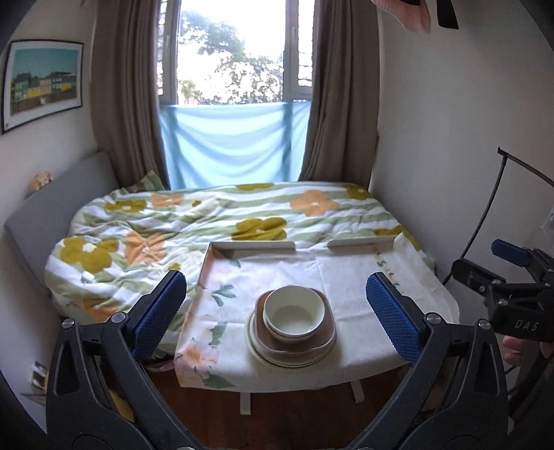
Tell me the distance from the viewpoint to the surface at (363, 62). 1.22 m.
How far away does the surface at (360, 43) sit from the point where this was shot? 1.14 m.
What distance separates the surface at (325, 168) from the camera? 1.65 m.
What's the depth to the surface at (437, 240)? 0.94 m.
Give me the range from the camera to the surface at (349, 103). 1.40 m.
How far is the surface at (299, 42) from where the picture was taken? 1.31 m.
